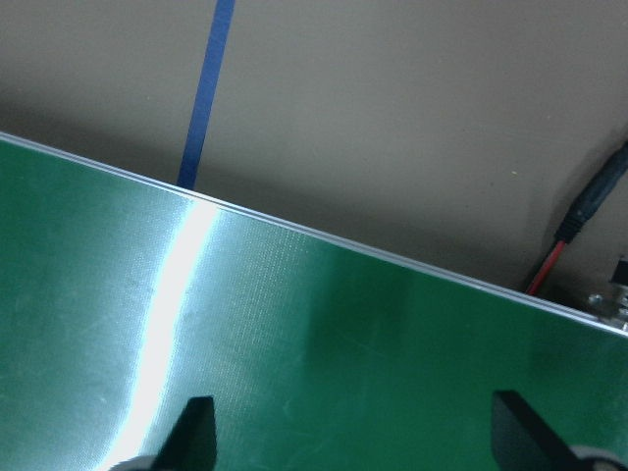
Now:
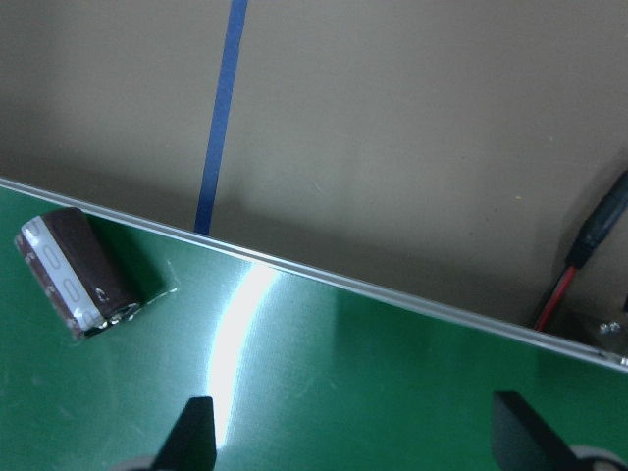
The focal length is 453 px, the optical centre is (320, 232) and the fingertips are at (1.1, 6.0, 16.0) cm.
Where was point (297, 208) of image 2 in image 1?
[288, 172]
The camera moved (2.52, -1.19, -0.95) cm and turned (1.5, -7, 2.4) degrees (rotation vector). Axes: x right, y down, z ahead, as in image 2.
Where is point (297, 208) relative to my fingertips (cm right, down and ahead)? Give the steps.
In image 1: (288, 172)
Lens distortion: small
Without the rotation = (288, 172) rotated by (-1.5, 7, -2.4) degrees = (341, 184)
Parallax in x = 341 - 297 = 44 px
Pixels from centre = 341 - 320 = 21 px
Depth = (focal length * move right - pixels from centre * move ahead) / parallax = (453 * 2.52 - 21 * (-0.95)) / 44 = (1141.56 - (-19.95)) / 44 = 1161.51 / 44 = 26.4 cm
Right of the camera = (x - centre x) * depth / focal length = (297 - 320) * 26.4 / 453 = -1.3 cm
Down from the camera = (y - centre y) * depth / focal length = (208 - 232) * 26.4 / 453 = -1.4 cm
Offset = (right, down, depth) - fingertips = (-1.3, -1.4, 26.4) - (1.1, 6.0, 16.0) = (-2.4, -7.4, 10.4) cm
Between the fingers? no
